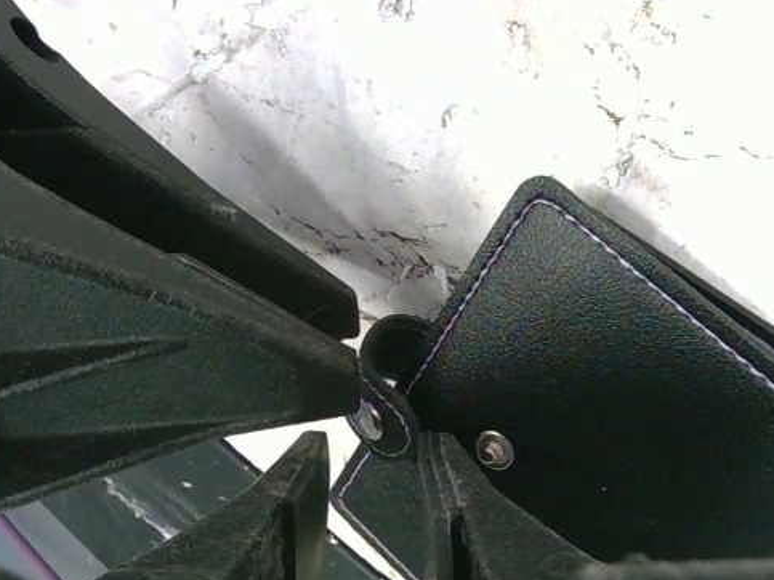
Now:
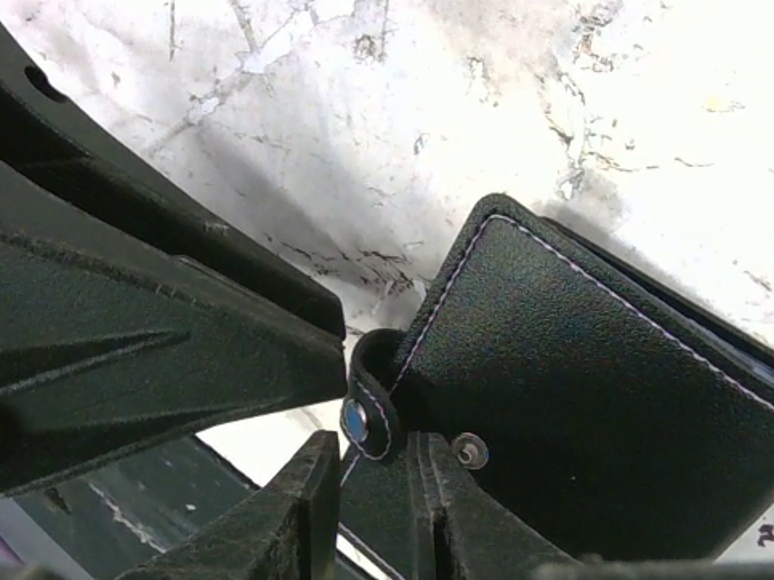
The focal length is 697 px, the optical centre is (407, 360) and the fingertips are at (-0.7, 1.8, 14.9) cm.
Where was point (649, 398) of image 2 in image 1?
[694, 416]
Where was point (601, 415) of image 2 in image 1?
[637, 431]
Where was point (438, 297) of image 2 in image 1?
[470, 285]
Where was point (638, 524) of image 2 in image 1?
[672, 542]
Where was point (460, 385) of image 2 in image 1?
[487, 381]
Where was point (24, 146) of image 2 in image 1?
[8, 112]
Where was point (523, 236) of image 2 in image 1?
[569, 225]
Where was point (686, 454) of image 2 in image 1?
[731, 478]
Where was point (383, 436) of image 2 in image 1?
[399, 432]
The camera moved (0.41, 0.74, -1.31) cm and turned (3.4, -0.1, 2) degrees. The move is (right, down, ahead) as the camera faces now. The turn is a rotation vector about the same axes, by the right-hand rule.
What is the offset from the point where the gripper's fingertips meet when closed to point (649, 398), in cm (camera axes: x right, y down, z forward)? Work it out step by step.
Match in image 1: (694, 416)
Lens distortion: small
Corrected for the turn = (694, 416) rotated by (-3.4, 0.1, -2) degrees = (700, 448)
Disparity in x = 700 - 649 = 51 px
Pixels from centre = 700 - 407 = 293 px
Depth = (focal length × move right - pixels from centre × move ahead) / disparity = (697 × 0.41 - 293 × (-1.31)) / 51 = (285.77 - (-383.83)) / 51 = 669.6 / 51 = 13.1 cm
Right of the camera = (x - centre x) × depth / focal length = (649 - 407) × 13.1 / 697 = 4.5 cm
Down from the camera = (y - centre y) × depth / focal length = (398 - 360) × 13.1 / 697 = 0.7 cm
Offset = (right, down, depth) - fingertips = (4.5, 0.7, 13.1) - (-0.7, 1.8, 14.9) = (5.2, -1.1, -1.8) cm
Between the fingers? no
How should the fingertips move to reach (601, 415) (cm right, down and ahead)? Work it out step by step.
Match in image 1: (637, 431)
Lens distortion: small
Corrected for the turn = (637, 431) rotated by (-3.4, 0.1, -2) degrees = (643, 465)
Disparity in y = 465 - 415 = 50 px
Pixels from centre = 465 - 360 = 105 px
Depth = (focal length × move down - pixels from centre × move ahead) / disparity = (697 × 0.74 - 105 × (-1.31)) / 50 = (515.78 - (-137.55)) / 50 = 653.33 / 50 = 13.1 cm
Right of the camera = (x - centre x) × depth / focal length = (601 - 407) × 13.1 / 697 = 3.6 cm
Down from the camera = (y - centre y) × depth / focal length = (415 - 360) × 13.1 / 697 = 1.0 cm
Offset = (right, down, depth) - fingertips = (3.6, 1.0, 13.1) - (-0.7, 1.8, 14.9) = (4.3, -0.8, -1.8) cm
Between the fingers? no
